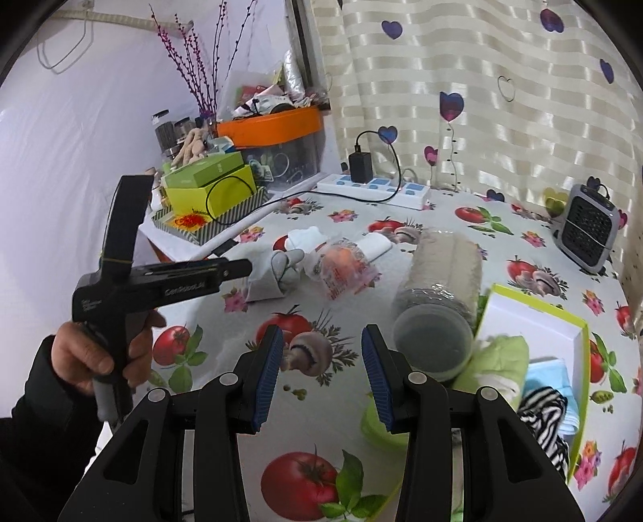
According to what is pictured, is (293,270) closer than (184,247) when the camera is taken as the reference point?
Yes

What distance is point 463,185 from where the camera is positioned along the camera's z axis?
480 mm

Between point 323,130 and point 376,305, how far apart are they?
561mm

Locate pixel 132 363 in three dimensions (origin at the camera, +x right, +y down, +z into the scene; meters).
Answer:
(-0.161, 0.081, 0.155)

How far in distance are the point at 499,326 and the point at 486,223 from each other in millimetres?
254

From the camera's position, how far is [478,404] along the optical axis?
60mm

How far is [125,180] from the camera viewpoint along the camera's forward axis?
126 millimetres

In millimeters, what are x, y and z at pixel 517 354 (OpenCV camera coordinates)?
(165, 71, 148)

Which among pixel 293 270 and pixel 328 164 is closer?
pixel 293 270

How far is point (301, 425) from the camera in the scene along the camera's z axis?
0.189 m

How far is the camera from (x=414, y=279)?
9.03 inches

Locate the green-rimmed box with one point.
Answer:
(578, 361)

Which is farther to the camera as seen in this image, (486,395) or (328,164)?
(328,164)

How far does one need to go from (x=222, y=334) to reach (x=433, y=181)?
547 mm

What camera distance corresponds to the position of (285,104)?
49.2 cm

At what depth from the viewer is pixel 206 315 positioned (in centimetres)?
31.4

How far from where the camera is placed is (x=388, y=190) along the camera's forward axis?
18.68 inches

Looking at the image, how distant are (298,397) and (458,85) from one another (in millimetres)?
565
